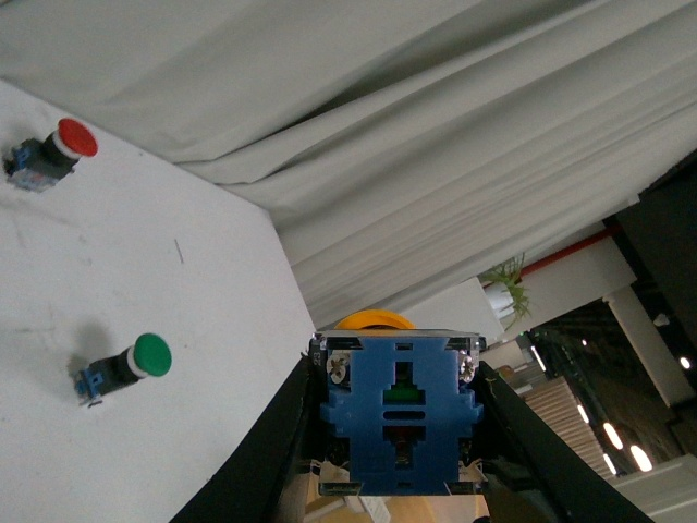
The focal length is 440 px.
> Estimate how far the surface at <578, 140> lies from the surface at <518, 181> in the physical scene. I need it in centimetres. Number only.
17.1
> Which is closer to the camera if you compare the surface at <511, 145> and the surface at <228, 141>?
surface at <228, 141>
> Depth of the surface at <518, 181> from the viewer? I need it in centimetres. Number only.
115.0
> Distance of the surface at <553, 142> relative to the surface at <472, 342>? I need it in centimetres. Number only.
112.5
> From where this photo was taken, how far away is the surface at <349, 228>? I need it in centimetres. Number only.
100.2
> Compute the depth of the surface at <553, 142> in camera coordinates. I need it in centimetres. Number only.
105.3
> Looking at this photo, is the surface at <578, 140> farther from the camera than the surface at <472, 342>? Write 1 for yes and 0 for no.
1
